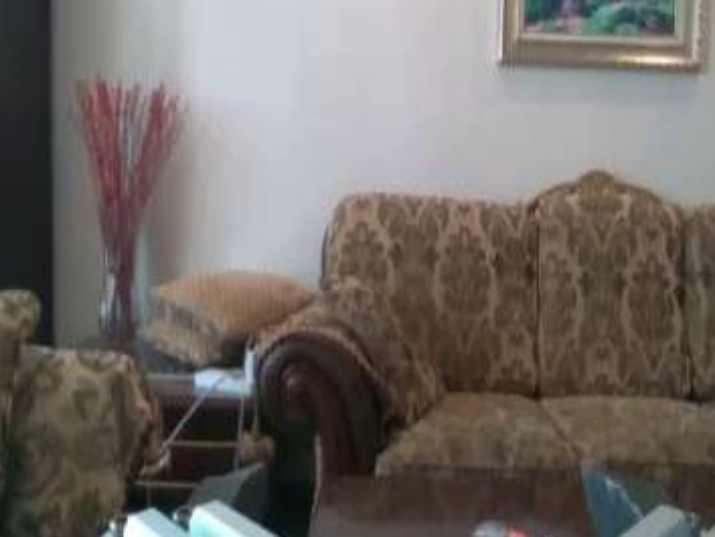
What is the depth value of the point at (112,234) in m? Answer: 2.55 m from the camera.
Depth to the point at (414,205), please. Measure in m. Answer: Close to 2.42 m.
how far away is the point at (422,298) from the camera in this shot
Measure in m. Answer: I'd estimate 2.35 m.
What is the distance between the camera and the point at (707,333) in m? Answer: Around 2.28 m.
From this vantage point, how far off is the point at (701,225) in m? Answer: It's about 2.34 m away.
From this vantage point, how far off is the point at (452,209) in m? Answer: Its depth is about 2.42 m.
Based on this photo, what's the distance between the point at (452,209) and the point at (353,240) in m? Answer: Estimated: 0.38 m.
